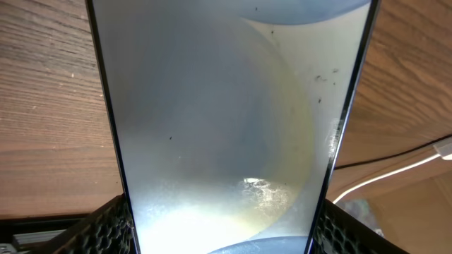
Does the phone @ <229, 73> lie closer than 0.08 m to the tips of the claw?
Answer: Yes.
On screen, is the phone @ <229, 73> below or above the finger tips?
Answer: Above.
